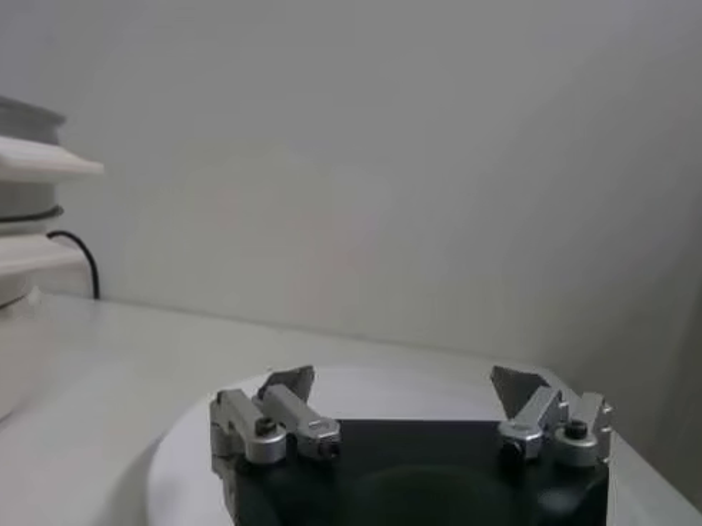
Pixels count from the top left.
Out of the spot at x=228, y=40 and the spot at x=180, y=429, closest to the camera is the spot at x=180, y=429.
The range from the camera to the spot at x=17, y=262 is 28.6 cm.
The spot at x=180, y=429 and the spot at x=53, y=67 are 53.7 cm apart.
